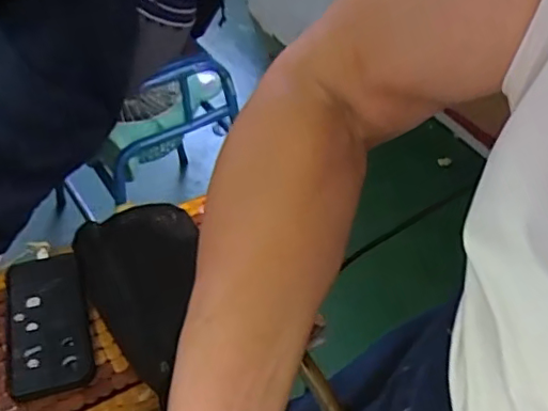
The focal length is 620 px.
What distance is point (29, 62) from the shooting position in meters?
0.81

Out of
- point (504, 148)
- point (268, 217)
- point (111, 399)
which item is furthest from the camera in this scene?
point (111, 399)

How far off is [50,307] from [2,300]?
0.207ft

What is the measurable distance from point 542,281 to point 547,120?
0.08m

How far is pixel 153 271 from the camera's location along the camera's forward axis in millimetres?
676

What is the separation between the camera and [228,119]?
1.12 meters

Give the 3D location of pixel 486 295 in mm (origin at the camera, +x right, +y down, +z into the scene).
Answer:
(108, 46, 312)

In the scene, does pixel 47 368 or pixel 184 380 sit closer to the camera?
pixel 184 380

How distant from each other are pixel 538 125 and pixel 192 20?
0.82 metres

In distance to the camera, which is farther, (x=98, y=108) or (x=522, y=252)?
(x=98, y=108)

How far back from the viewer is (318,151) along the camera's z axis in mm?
348

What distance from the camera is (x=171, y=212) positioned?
720mm

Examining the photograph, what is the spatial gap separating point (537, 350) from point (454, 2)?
0.17m

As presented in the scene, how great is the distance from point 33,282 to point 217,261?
0.40m

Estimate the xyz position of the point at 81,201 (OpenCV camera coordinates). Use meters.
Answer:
(-0.427, -0.008, 1.376)

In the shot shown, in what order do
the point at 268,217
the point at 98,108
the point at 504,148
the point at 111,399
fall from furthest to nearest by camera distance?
the point at 98,108, the point at 111,399, the point at 268,217, the point at 504,148

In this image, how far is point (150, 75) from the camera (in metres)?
0.96

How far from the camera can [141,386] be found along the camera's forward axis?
58.3 cm

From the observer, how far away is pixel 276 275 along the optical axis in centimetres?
32.7

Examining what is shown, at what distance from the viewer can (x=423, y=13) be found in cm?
30.0

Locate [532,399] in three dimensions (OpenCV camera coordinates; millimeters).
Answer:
(117, 88, 276)

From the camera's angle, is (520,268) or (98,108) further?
(98,108)

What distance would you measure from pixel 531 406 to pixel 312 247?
136 mm
